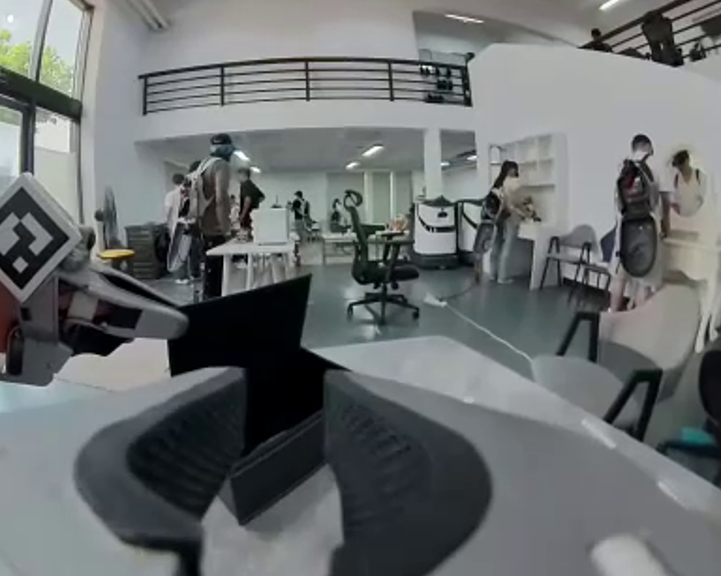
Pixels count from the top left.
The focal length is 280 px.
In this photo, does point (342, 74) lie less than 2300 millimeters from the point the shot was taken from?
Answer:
Nope.
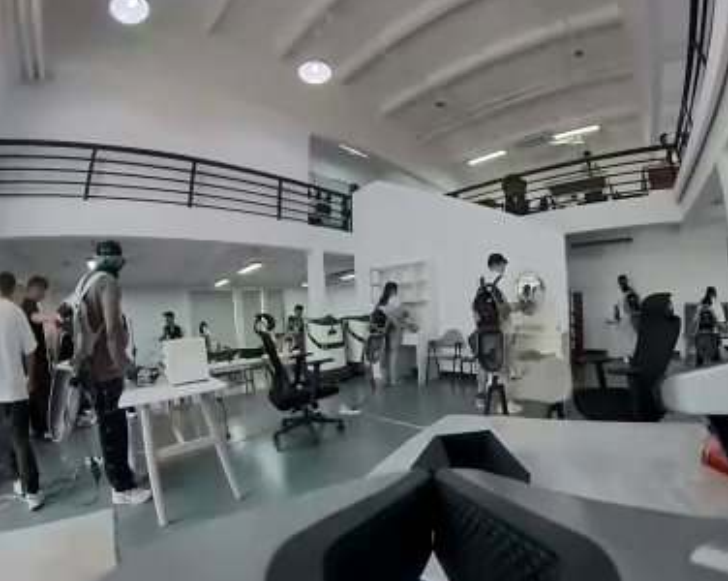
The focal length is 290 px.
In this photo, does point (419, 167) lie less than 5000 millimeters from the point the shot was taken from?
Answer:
Nope.
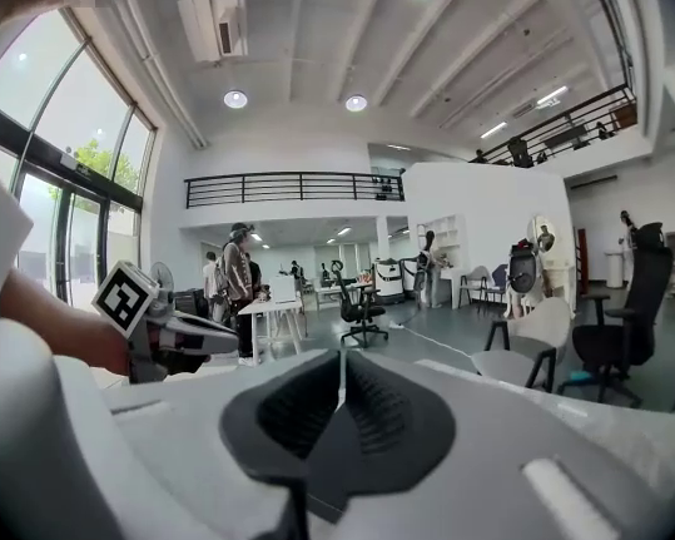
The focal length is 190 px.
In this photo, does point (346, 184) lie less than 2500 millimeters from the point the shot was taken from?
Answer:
Nope.
